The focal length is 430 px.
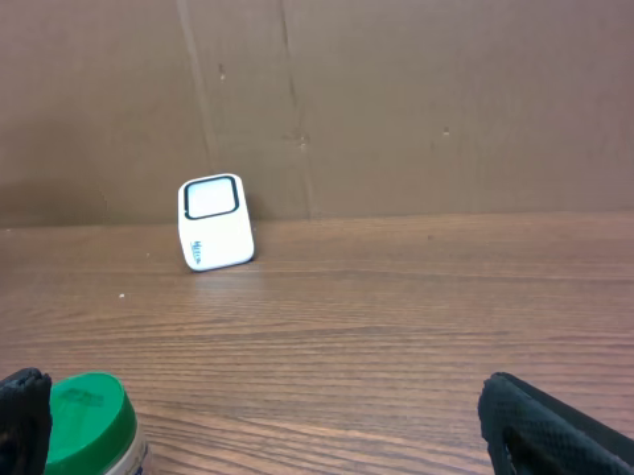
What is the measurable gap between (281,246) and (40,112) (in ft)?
1.594

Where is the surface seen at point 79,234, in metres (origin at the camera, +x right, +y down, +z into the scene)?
(-0.417, -0.006, 0.716)

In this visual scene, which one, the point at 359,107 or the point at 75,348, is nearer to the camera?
the point at 75,348

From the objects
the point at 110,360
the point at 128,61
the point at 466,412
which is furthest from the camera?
the point at 128,61

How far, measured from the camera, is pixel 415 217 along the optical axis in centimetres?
62.2

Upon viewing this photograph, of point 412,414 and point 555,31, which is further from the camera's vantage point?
point 555,31

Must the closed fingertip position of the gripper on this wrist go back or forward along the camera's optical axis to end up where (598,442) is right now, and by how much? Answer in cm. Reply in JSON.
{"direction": "back", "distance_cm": 2.6}

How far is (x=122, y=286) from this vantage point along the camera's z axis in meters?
0.529

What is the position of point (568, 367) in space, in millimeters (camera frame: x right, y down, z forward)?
(190, 99, 342)

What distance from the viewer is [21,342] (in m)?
0.440

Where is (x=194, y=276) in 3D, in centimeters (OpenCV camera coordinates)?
(-15.6, 4.9, 53.4)

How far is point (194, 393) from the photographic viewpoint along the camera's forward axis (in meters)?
0.351

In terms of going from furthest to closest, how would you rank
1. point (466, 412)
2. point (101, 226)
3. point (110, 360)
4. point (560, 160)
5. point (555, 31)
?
point (101, 226) → point (560, 160) → point (555, 31) → point (110, 360) → point (466, 412)

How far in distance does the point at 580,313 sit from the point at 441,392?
0.160 metres

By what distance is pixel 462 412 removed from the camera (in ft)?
1.025

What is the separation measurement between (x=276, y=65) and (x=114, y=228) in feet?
1.316

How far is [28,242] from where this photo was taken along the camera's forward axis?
71.3 cm

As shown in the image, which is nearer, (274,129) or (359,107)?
(359,107)

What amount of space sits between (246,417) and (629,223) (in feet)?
1.616

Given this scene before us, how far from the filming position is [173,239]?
64.8 cm

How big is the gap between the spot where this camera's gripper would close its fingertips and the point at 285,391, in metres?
0.267

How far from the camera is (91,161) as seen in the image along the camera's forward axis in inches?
27.66

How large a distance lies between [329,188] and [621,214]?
0.365 metres

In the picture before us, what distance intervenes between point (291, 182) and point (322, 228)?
87 mm

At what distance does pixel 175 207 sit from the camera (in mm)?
707

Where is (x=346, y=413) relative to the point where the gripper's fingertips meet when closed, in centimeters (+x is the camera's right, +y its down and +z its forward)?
(3.1, 9.6, 22.6)

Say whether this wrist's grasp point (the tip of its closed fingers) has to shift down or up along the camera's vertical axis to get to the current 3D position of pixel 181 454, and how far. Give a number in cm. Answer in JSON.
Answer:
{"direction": "down", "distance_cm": 12.2}
